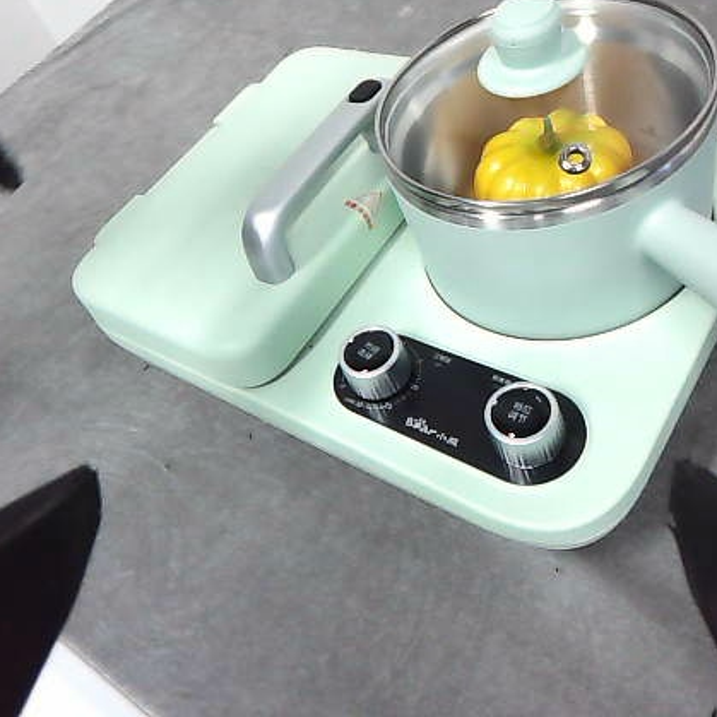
Fingertips to the pot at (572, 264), what's the distance? Report lengths in centimetres. Return JSON.
=> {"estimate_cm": 23.4}
